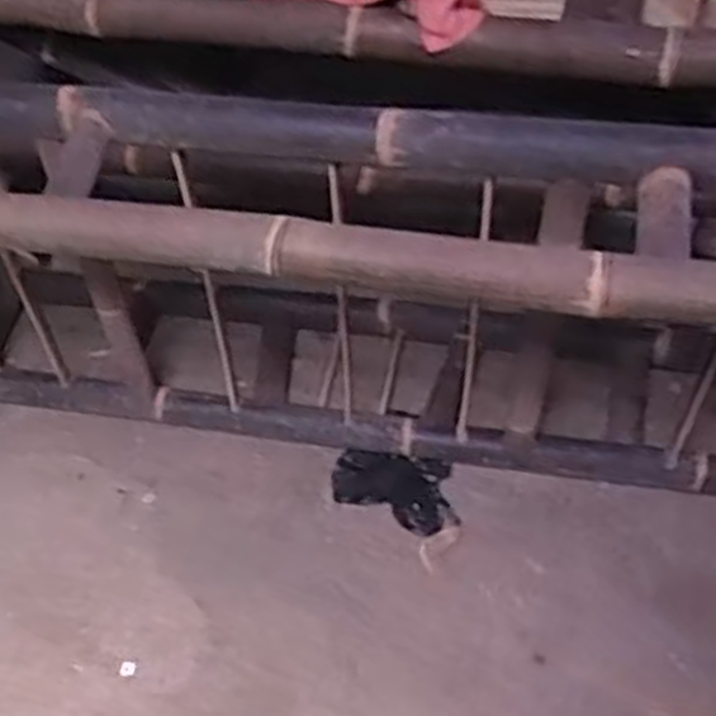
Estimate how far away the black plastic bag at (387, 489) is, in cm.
181.3
